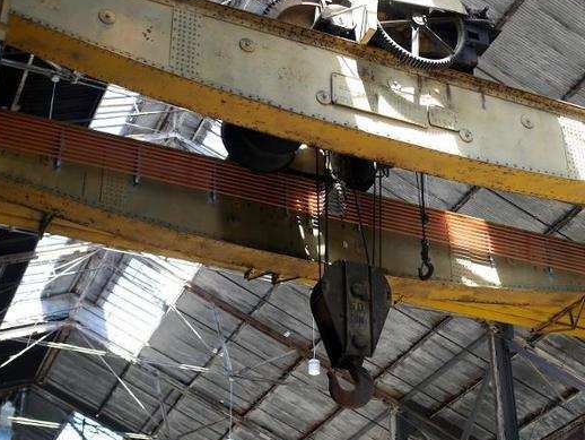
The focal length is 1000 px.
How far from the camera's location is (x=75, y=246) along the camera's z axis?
2301 centimetres

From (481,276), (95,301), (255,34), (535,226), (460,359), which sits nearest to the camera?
(255,34)

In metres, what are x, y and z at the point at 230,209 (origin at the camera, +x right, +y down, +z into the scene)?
(-0.58, -0.10, 9.44)

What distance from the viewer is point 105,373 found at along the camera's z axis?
94.7ft

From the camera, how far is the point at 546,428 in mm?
20887

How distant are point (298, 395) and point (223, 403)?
10.1 ft

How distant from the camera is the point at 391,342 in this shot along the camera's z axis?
20.7 m

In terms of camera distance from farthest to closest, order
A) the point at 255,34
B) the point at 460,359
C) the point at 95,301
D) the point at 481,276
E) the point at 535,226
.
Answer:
the point at 95,301 → the point at 460,359 → the point at 535,226 → the point at 481,276 → the point at 255,34

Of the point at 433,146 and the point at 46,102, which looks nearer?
the point at 433,146

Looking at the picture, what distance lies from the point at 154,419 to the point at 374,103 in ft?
73.2

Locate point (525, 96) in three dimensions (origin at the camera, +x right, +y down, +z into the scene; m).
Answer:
(2.15, -1.14, 9.19)

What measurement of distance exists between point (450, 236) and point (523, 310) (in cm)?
144

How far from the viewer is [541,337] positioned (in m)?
18.6

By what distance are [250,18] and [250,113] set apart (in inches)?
32.9

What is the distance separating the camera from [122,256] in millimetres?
24051

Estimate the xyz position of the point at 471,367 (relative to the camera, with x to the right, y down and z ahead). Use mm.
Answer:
(3659, 3003, 20367)

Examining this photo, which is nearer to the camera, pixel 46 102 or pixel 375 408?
pixel 46 102

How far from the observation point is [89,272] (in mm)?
25635

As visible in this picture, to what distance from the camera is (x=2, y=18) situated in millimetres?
7089

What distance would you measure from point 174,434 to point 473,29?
21.8m

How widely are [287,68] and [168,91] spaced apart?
1022 mm

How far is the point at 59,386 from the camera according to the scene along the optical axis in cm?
3079

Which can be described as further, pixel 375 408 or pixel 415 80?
pixel 375 408
